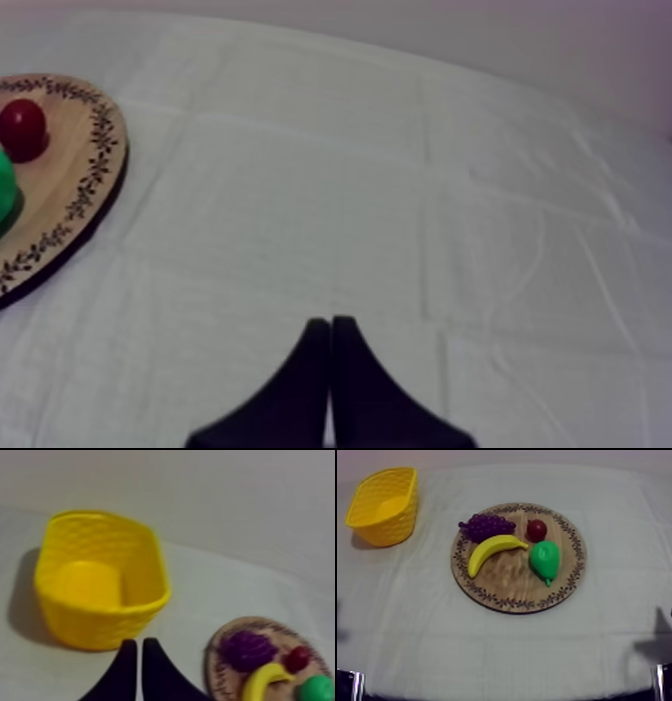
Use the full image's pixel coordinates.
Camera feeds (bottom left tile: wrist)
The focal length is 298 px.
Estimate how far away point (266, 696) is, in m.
0.465
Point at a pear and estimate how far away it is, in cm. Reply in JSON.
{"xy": [316, 695], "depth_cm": 43.1}
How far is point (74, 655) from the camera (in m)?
0.433
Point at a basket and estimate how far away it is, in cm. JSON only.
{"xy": [100, 581], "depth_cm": 56.4}
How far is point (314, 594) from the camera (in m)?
0.792
